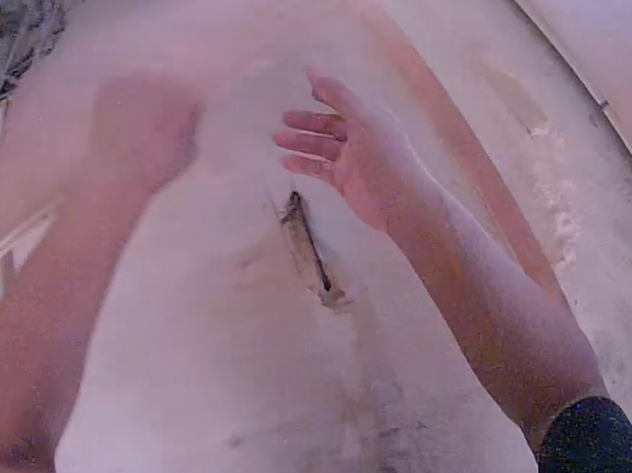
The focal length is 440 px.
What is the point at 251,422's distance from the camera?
0.60m

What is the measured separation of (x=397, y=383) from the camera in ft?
1.90

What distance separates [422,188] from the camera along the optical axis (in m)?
0.34

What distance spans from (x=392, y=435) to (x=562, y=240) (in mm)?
370

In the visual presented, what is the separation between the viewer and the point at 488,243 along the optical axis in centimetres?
32.8

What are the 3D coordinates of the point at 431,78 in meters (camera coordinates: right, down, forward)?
(0.203, -0.266, 0.709)

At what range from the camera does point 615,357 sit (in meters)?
0.52

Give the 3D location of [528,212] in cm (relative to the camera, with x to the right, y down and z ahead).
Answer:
(32.0, -2.7, 61.2)

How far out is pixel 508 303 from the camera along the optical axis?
325 mm

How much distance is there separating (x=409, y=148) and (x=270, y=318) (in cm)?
37.3

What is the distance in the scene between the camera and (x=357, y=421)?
0.58 m

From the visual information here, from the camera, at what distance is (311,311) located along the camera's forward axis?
2.057 feet

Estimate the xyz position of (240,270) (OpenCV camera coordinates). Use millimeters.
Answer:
(-112, 51, 660)

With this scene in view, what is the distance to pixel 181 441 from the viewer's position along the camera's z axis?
613 mm
